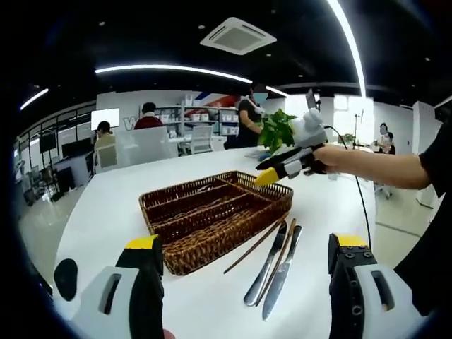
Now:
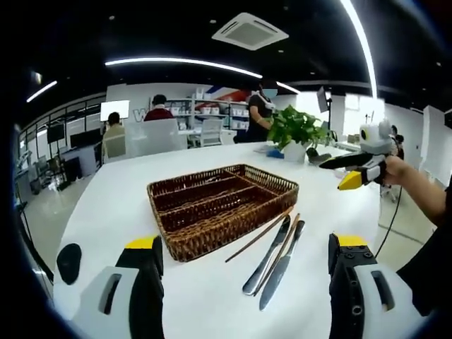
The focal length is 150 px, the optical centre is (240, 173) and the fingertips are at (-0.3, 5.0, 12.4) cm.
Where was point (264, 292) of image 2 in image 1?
[266, 301]
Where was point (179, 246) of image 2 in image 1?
[175, 260]
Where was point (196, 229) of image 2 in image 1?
[191, 240]
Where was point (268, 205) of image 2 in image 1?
[263, 212]
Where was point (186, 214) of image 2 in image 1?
[180, 225]
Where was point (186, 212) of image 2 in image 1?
[180, 224]
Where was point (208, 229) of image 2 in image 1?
[204, 240]
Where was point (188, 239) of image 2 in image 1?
[184, 253]
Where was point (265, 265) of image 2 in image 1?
[264, 274]
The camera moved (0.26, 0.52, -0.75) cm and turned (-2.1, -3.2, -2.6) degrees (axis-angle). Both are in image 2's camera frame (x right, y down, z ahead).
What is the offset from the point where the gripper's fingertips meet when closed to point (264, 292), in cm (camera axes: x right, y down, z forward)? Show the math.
Same point in image 1: (266, 301)
Lens distortion: too large to triangulate
Estimated depth ≈ 15.7 cm
Right of the camera ≈ 3.4 cm
Down from the camera ≈ 16.4 cm
Offset = (right, down, depth) − fingertips = (3.4, 16.4, 15.7) − (-0.3, 5.0, 12.4) = (3.7, 11.4, 3.3) cm
Is that point where the fingertips would close? no
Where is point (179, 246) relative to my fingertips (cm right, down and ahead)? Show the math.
Same point in image 1: (175, 260)
Lens distortion: too large to triangulate
Estimated depth ≈ 18.5 cm
Right of the camera ≈ -8.9 cm
Down from the camera ≈ 10.6 cm
Offset = (right, down, depth) − fingertips = (-8.9, 10.6, 18.5) − (-0.3, 5.0, 12.4) = (-8.6, 5.6, 6.1) cm
Is that point where the fingertips would close? no
